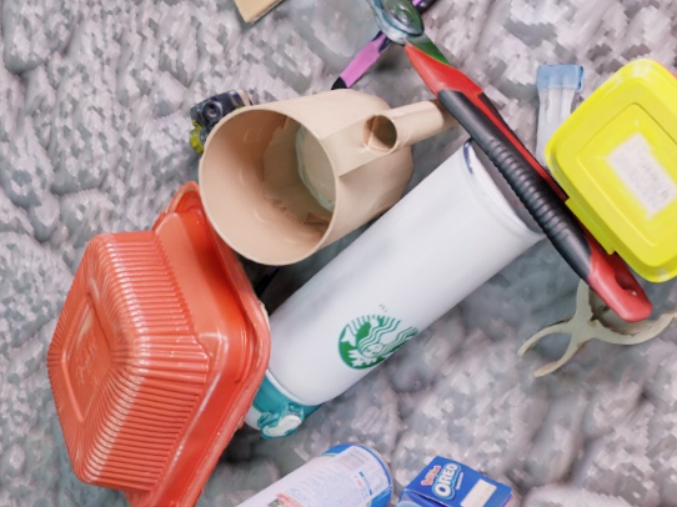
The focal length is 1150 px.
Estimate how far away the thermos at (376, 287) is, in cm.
65.8
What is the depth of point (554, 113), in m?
0.598
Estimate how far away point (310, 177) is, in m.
0.583
